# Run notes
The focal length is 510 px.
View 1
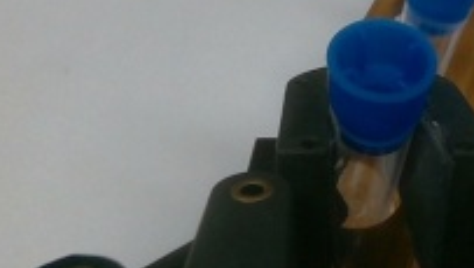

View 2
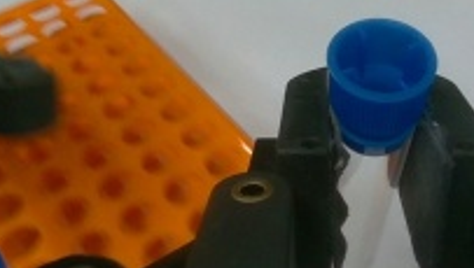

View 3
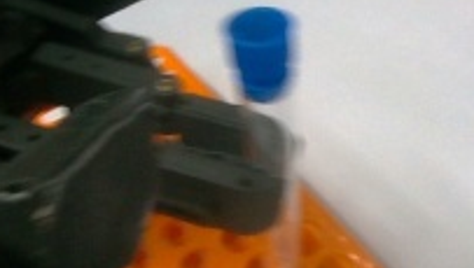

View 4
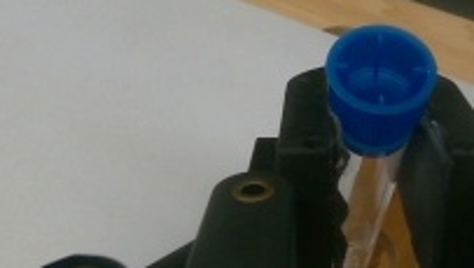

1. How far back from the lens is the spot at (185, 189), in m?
Somewhere near 0.287 m.
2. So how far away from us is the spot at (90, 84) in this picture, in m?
0.339 m or so.
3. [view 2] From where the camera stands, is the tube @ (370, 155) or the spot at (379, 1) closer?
The tube @ (370, 155), it seems.
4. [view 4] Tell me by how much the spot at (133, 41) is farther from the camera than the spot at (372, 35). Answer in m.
Roughly 0.283 m.
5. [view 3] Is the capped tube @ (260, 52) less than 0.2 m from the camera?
yes
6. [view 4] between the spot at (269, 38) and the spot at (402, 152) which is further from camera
Probably the spot at (269, 38).
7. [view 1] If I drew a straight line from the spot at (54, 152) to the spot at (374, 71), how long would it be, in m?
~0.191 m
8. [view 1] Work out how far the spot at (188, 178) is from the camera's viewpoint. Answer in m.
Close to 0.217 m.
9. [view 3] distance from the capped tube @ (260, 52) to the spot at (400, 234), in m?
approx 0.200 m
